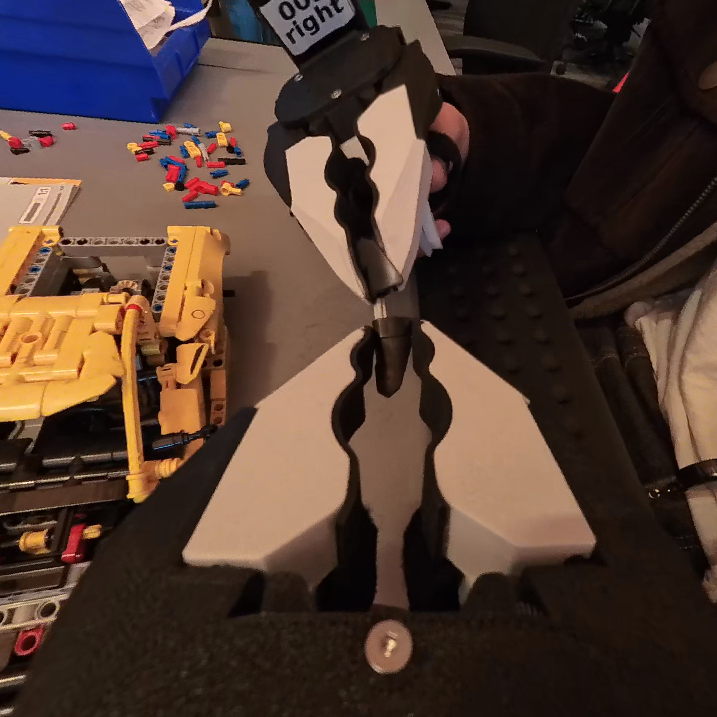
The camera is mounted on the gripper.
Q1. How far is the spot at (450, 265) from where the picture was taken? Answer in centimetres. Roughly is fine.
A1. 29

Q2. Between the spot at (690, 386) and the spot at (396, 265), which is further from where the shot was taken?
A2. spot at (690, 386)

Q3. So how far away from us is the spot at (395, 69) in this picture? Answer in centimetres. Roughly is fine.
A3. 19

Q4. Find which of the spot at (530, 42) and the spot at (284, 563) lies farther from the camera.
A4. spot at (530, 42)

